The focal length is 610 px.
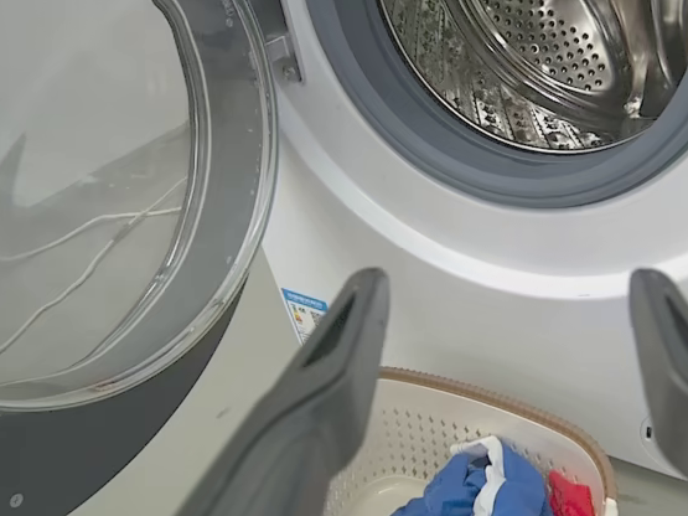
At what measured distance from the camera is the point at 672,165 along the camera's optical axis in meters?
0.40

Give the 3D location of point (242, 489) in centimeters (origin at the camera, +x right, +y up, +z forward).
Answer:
(-1.1, -2.6, 7.5)

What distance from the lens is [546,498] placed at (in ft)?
1.65

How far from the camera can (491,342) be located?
596mm

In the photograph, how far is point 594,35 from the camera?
2.422ft

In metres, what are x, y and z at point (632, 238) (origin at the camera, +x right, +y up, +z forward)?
(0.223, 0.015, 0.448)

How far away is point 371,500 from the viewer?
0.66m

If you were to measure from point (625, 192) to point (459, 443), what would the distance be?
11.76 inches

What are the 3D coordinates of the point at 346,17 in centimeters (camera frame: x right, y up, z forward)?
(0.2, 19.9, 52.0)

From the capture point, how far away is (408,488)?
656mm

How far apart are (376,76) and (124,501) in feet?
1.82

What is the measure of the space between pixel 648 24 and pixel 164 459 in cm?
78.8

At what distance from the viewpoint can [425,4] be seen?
2.577 ft

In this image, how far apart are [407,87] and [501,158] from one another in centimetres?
11.5

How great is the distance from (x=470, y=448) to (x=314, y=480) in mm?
532

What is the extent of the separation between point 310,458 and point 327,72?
0.50m

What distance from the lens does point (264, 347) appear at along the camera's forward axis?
3.017 ft

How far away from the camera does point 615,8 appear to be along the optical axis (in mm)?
703
